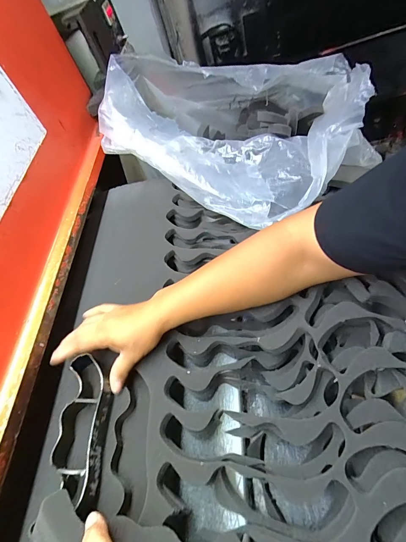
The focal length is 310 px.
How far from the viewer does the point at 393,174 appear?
252mm

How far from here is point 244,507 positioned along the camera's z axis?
1.149 feet

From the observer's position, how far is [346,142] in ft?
1.657

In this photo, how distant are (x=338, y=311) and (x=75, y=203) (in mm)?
482

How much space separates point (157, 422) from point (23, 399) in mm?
168

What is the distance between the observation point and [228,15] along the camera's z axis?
130.8 centimetres

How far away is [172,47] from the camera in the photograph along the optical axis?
55.25 inches

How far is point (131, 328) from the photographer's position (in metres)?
0.403

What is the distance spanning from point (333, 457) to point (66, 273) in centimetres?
43.9

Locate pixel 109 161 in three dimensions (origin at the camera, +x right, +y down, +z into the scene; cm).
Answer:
(-21.0, -24.5, 68.7)

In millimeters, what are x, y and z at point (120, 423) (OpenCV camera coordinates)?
(-110, 203, 406)

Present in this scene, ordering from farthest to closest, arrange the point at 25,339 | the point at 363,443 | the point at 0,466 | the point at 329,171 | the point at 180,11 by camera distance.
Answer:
the point at 180,11 > the point at 329,171 > the point at 25,339 > the point at 0,466 > the point at 363,443

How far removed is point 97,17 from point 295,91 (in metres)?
0.500

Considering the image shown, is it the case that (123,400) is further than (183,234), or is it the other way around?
(183,234)

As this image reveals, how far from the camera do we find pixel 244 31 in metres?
1.356

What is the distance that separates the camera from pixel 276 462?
1.320 ft

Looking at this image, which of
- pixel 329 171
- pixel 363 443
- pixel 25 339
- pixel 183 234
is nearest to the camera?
pixel 363 443

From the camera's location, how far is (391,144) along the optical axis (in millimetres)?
1768

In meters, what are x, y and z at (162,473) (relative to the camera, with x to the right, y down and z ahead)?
(-0.047, 0.235, 0.355)

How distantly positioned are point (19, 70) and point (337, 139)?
55.1 cm

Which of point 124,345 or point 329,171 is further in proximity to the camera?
point 329,171

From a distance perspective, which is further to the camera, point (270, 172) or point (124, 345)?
point (270, 172)

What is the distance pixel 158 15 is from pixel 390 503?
5.497ft
